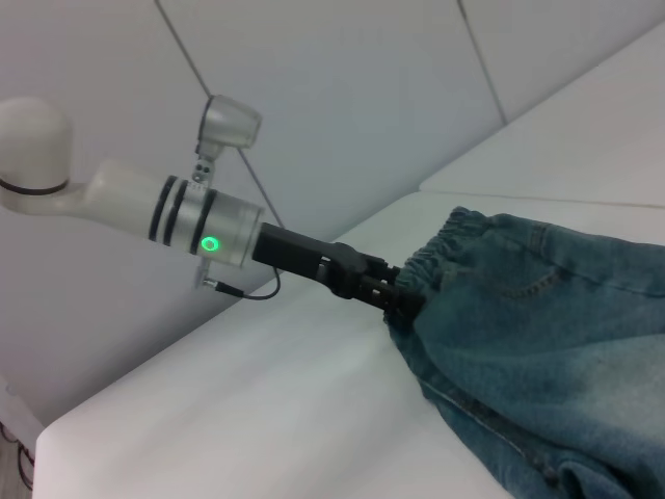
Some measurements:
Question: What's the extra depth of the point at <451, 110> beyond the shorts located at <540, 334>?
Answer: 46.8 cm

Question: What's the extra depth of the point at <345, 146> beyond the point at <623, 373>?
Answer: 49.4 cm

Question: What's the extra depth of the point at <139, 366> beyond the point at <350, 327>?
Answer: 19.5 cm

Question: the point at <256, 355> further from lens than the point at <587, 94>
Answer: no

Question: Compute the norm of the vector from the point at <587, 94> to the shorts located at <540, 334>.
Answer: 60.2 cm

